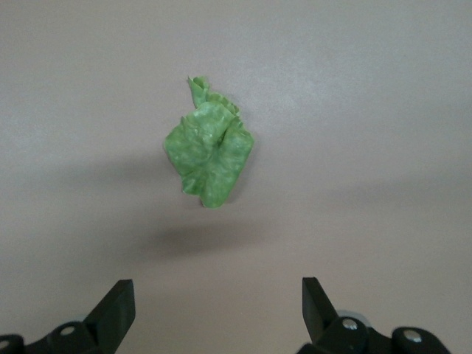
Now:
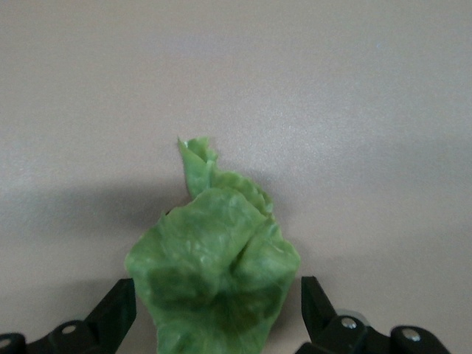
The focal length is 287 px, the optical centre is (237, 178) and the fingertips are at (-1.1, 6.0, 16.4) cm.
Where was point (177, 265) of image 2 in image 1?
[191, 143]
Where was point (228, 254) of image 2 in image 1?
[216, 135]
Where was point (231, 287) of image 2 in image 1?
[219, 152]
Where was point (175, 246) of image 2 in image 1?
[189, 133]
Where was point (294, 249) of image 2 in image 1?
[251, 134]
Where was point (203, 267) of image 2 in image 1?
[204, 142]
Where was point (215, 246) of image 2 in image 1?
[209, 130]
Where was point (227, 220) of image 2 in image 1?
[215, 117]
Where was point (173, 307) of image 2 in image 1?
[190, 165]
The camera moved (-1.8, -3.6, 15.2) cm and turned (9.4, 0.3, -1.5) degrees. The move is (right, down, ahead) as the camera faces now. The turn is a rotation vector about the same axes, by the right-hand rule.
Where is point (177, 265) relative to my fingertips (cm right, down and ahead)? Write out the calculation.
In image 1: (191, 143)
Lens distortion: small
Without the rotation = (191, 143) rotated by (-9.4, -0.3, 1.5) degrees = (190, 189)
Shift in y = 189 - 265 = -76 px
Pixels from centre = 189 - 178 = 11 px
Depth = (focal length * move down - pixels from centre * move ahead) / shift = (287 * (-3.6) - 11 * 15.2) / (-76) = (-1033.2 - 167.2) / (-76) = -1200.4 / (-76) = 15.8 cm
Right of the camera = (x - centre x) * depth / focal length = (177 - 237) * 15.8 / 287 = -3.3 cm
Down from the camera = (y - centre y) * depth / focal length = (265 - 178) * 15.8 / 287 = 4.8 cm
Offset = (right, down, depth) - fingertips = (-3.3, 4.8, 15.8) - (-1.1, 6.0, 16.4) = (-2.2, -1.2, -0.6) cm
Between the fingers? maybe
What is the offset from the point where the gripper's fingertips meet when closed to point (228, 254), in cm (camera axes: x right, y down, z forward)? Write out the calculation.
In image 1: (216, 135)
Lens distortion: small
Without the rotation = (216, 135) rotated by (-9.4, -0.3, 1.5) degrees = (215, 182)
Shift in y = 182 - 254 = -72 px
Pixels from centre = 182 - 178 = 4 px
Depth = (focal length * move down - pixels from centre * move ahead) / shift = (287 * (-3.6) - 4 * 15.2) / (-72) = (-1033.2 - 60.8) / (-72) = -1094 / (-72) = 15.2 cm
Right of the camera = (x - centre x) * depth / focal length = (228 - 237) * 15.2 / 287 = -0.5 cm
Down from the camera = (y - centre y) * depth / focal length = (254 - 178) * 15.2 / 287 = 4.0 cm
Offset = (right, down, depth) - fingertips = (-0.5, 4.0, 15.2) - (-1.1, 6.0, 16.4) = (0.6, -2.0, -1.2) cm
Between the fingers? no
